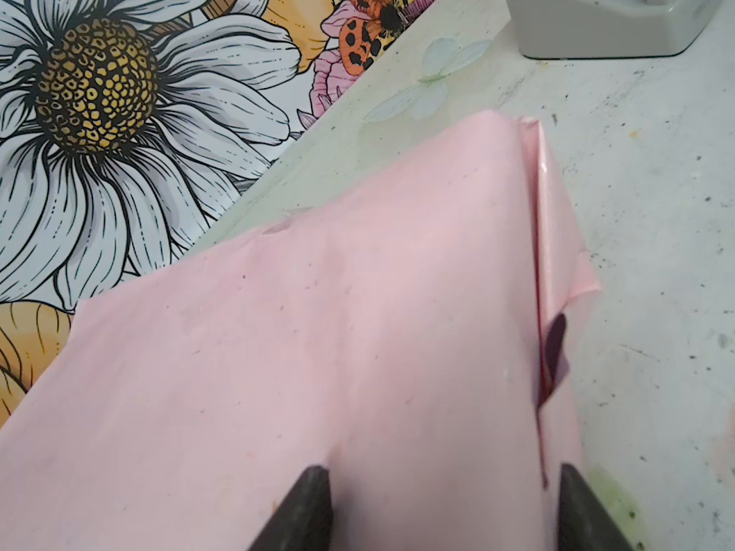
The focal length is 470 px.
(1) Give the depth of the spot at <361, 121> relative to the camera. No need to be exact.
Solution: 40 centimetres.
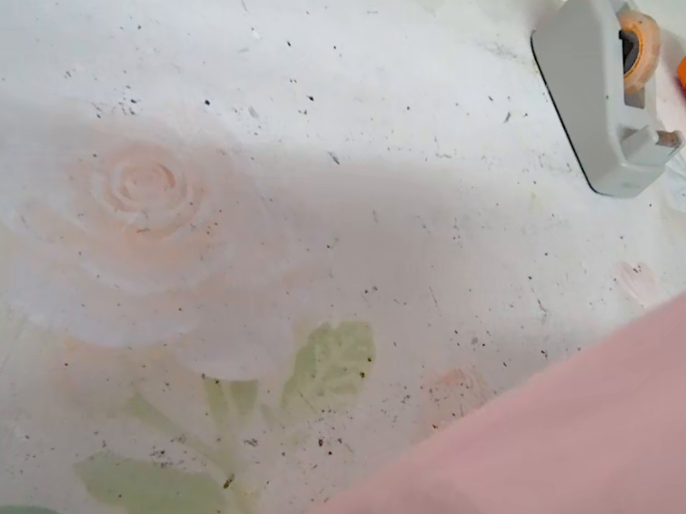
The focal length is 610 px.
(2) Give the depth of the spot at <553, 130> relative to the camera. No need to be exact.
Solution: 39 centimetres.
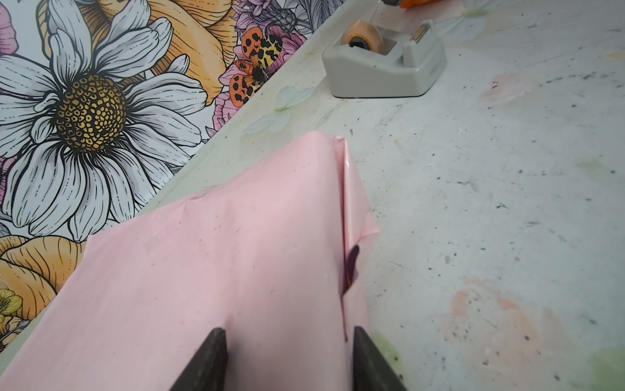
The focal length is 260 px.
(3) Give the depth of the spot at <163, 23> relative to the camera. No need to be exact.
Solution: 38 centimetres.
